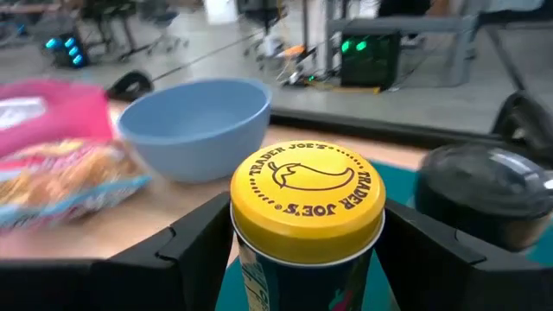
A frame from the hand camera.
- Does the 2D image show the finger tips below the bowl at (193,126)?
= yes
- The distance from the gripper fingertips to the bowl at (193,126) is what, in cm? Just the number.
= 27
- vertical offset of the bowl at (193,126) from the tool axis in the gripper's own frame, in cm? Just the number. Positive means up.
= -3
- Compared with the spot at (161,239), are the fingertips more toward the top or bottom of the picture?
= top
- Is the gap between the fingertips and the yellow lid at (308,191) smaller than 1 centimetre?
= no
